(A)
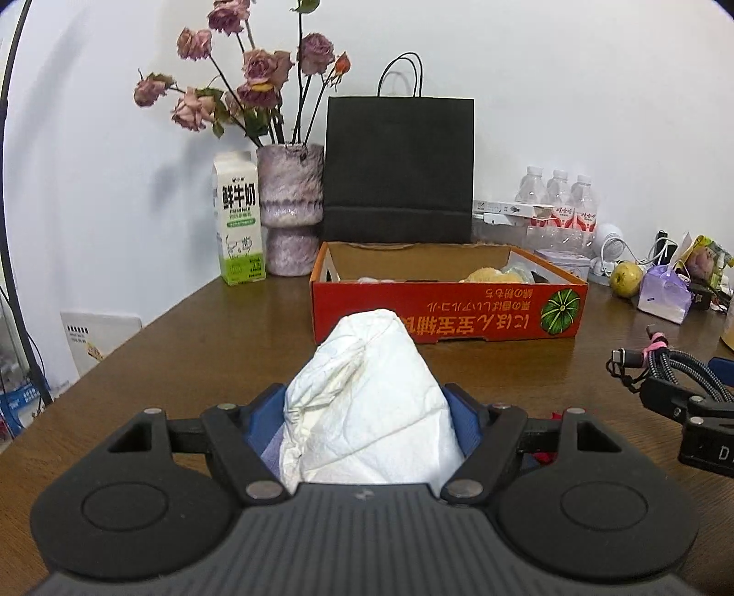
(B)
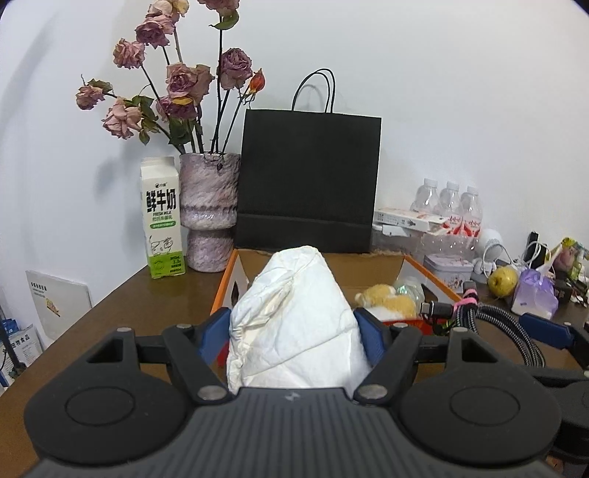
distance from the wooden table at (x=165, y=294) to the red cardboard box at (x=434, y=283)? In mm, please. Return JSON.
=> {"value_mm": 454}
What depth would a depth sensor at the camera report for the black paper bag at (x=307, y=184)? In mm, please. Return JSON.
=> {"value_mm": 486}
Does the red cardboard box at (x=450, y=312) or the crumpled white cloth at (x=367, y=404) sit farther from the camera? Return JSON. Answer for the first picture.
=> {"value": "red cardboard box"}
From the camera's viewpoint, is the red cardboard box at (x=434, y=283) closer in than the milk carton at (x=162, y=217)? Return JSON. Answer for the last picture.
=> {"value": true}
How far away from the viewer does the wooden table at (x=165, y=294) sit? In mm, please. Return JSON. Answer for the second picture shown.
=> {"value_mm": 440}
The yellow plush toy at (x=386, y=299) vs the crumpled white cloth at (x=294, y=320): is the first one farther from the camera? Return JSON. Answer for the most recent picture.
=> {"value": true}
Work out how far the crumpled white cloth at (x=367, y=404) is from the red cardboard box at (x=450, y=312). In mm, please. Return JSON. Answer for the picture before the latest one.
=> {"value_mm": 238}
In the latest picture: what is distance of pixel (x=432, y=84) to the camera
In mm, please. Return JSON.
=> {"value_mm": 503}
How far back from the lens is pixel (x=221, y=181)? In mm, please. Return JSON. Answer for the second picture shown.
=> {"value_mm": 487}
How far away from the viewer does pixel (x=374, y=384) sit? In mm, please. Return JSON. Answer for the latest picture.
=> {"value_mm": 63}
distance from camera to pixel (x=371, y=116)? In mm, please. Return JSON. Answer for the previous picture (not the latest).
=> {"value_mm": 511}
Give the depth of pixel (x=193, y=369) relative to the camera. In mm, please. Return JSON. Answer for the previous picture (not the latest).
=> {"value_mm": 307}
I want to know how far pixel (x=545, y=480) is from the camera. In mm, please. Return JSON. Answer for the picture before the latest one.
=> {"value_mm": 56}
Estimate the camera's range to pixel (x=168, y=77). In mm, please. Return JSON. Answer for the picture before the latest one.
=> {"value_mm": 441}
